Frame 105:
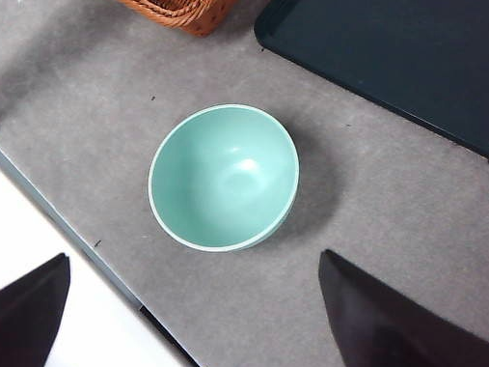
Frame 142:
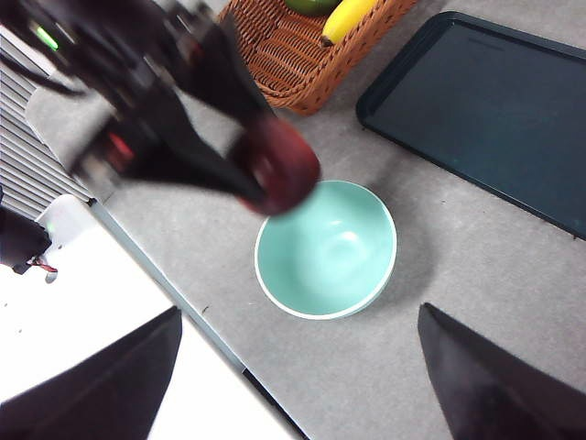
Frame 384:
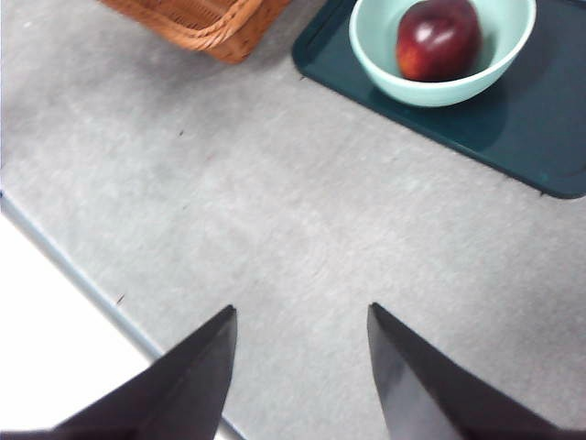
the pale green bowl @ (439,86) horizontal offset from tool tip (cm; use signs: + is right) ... +9.0
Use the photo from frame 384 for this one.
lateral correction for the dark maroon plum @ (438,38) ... right
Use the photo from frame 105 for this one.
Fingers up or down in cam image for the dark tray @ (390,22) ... up
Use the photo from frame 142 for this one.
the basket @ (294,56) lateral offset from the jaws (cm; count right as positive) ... -0.7
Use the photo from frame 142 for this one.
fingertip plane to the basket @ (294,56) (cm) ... 44.3
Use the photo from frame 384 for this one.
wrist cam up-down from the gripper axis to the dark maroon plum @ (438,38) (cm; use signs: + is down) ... -8.5
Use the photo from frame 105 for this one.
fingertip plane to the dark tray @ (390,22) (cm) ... 30.1
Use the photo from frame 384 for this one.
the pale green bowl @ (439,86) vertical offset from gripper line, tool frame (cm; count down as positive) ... -5.5
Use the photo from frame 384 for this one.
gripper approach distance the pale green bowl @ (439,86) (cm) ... 17.6
